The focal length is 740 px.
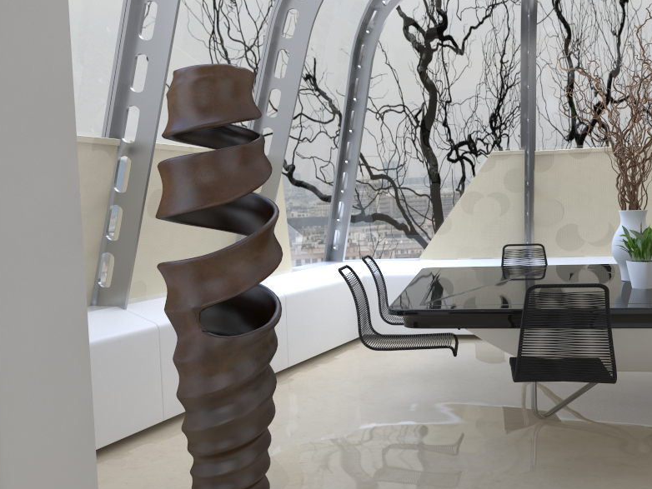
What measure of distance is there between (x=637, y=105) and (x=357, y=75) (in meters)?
2.98

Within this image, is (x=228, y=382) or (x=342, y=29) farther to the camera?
(x=342, y=29)

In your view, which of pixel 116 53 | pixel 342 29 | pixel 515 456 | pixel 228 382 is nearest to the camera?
pixel 228 382

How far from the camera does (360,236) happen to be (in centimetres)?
757

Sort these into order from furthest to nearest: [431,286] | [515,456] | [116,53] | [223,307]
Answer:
[431,286] > [116,53] > [515,456] > [223,307]

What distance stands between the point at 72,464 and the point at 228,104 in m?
1.38

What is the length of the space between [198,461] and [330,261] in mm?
4742

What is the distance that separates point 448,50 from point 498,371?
299 cm

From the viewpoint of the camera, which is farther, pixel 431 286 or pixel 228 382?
pixel 431 286

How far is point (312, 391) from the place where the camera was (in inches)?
202

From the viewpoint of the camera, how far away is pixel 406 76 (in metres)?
6.95

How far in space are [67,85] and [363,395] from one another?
3224mm

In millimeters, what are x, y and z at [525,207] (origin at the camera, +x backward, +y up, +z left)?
(-7135, 357, -1909)

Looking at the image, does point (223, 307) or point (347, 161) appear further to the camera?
point (347, 161)

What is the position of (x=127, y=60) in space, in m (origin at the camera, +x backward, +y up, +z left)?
(-4.27, 1.06, 1.15)

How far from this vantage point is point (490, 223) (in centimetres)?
722

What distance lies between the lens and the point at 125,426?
4.04 metres

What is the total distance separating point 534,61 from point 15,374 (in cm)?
567

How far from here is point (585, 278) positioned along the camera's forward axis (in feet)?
15.8

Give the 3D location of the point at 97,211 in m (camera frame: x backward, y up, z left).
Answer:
(-4.31, 0.20, 1.34)

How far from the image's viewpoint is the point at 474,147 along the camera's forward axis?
23.2 ft

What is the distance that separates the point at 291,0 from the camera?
553 centimetres

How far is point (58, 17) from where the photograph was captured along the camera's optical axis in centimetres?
236
